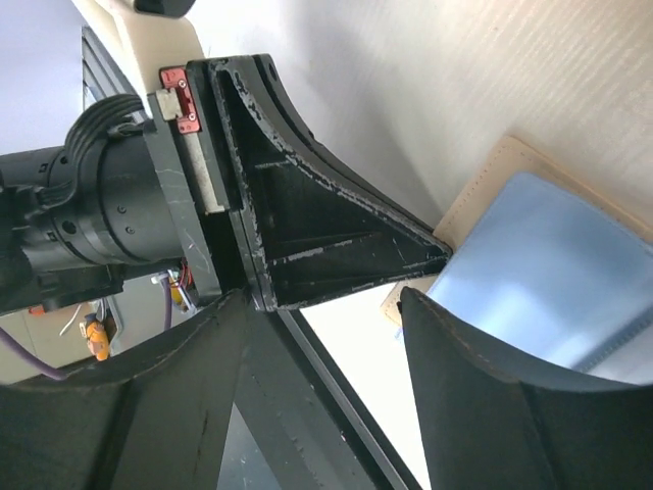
Question: Where along the depth axis is point <489, 98>, counting from the camera? Use centimetres. Roughly is fine.
Answer: 16

Question: Is point <62, 53> nearer to the camera than point <579, 358>, or the other way round?
Answer: point <579, 358>

Question: How far is point <489, 98> from point <62, 53>? Use centimetres. Roughly is fine.
Answer: 56

Question: depth from camera for point <165, 406>
Use centimetres. Roughly is fine.
Answer: 8

Question: Which one is less deep in the scene, point <281, 291> or point <320, 86>?
Answer: point <281, 291>

